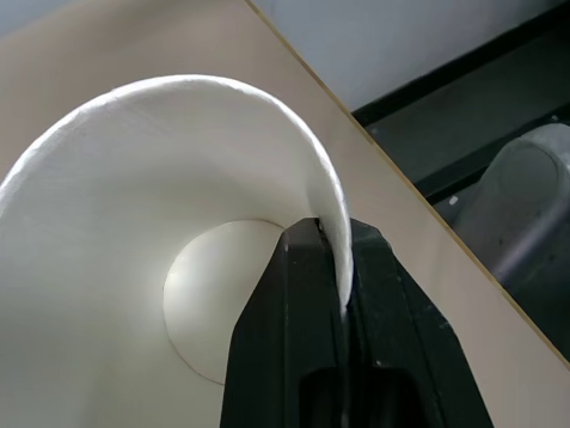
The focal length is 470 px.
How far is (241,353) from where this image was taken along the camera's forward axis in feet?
0.205

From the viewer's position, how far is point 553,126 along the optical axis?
1.470ft

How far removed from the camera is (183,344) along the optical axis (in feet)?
0.429

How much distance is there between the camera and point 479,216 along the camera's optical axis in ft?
1.586

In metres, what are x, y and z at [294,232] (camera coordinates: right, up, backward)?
(0.002, -0.003, -0.080)

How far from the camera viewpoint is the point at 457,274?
0.288 meters

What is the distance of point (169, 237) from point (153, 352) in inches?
1.21

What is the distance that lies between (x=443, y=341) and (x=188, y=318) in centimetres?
8.6

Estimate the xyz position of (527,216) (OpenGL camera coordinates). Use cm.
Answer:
(22.9, -0.3, -44.9)

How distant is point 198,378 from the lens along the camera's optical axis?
0.127m

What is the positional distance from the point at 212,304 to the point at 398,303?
0.078m

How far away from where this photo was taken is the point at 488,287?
11.05 inches

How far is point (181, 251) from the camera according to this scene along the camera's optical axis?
13.8cm

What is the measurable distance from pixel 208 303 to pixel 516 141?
40.7 cm

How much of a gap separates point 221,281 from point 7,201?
2.74 inches

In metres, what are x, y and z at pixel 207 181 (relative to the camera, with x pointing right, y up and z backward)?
(-0.019, 0.008, -0.117)

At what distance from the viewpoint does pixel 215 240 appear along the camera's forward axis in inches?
5.44
